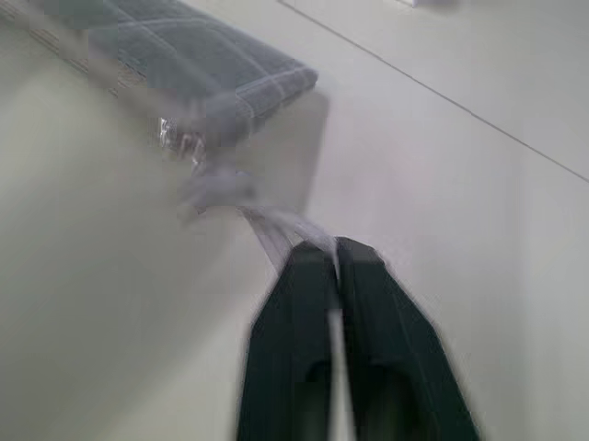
> Can you tell me which is farther away, the spot at pixel (379, 320) or the spot at pixel (525, 287)? Tell me briefly.
That's the spot at pixel (525, 287).
> From where this photo was taken, how far away is the spot at pixel (563, 156)? Round it. Tell me briefly.
It's 11 inches away.
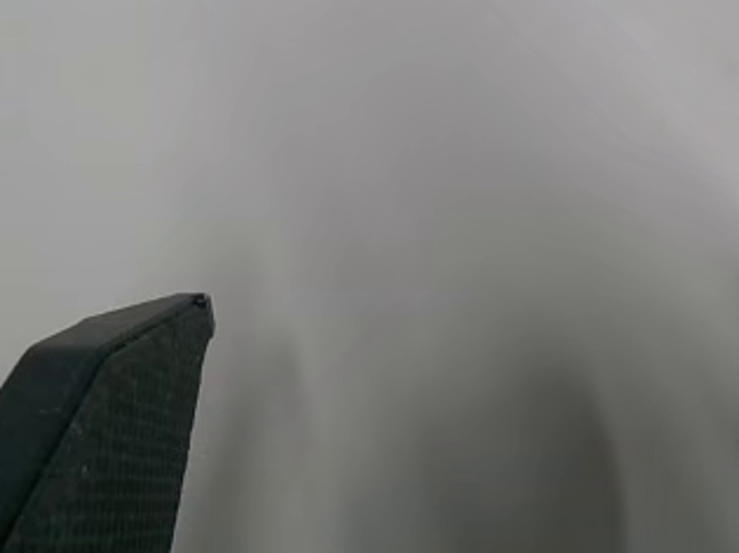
> Can you tell me which is farther away, the spot at pixel (95, 385) or the spot at pixel (409, 453)? Tell me briefly.
That's the spot at pixel (409, 453).
> From where this photo was taken, how far away is the spot at pixel (533, 298)? Round it. Tell me briefly.
It's 5 inches away.
